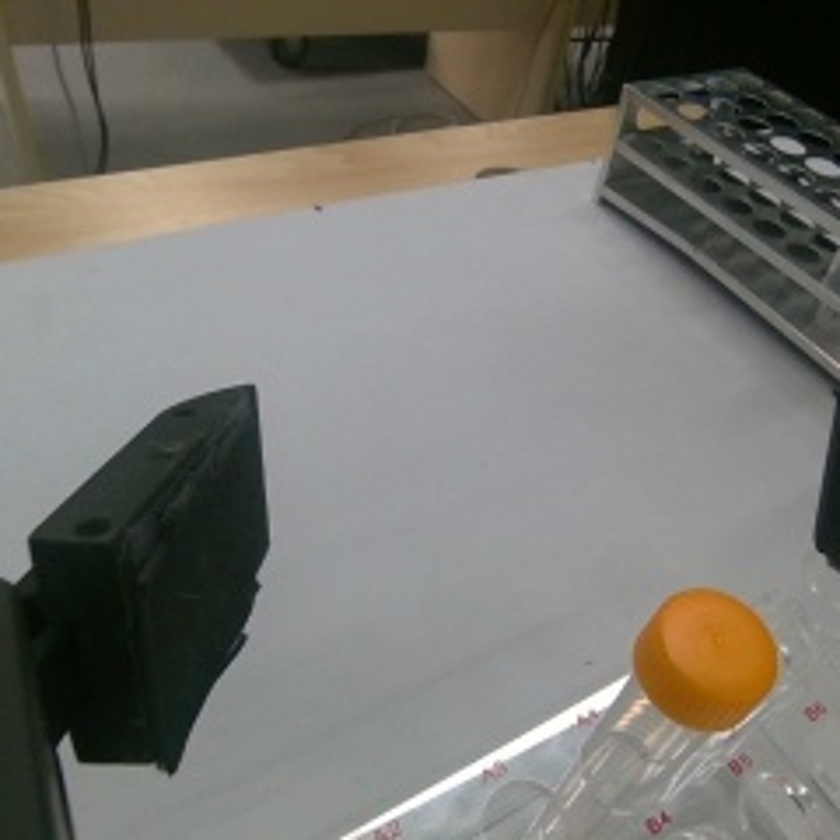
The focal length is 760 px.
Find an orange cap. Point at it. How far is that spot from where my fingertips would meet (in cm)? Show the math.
Where the fingertips would meet: pixel (529, 470), depth ≈ 11.4 cm
Orange cap: pixel (705, 642), depth ≈ 12.2 cm
Ahead = object depth − fingertip depth = 12.2 − 11.4 = 0.8 cm
Right of the fingertips ≈ 2.9 cm
Down from the fingertips ≈ 2.8 cm
Straight-line distance = √(ahead² + right² + down²) = √(0.8² + 2.9² + 2.8²) = 4.1 cm
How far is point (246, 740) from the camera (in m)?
0.217
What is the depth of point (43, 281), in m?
0.342
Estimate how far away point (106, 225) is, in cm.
41.2
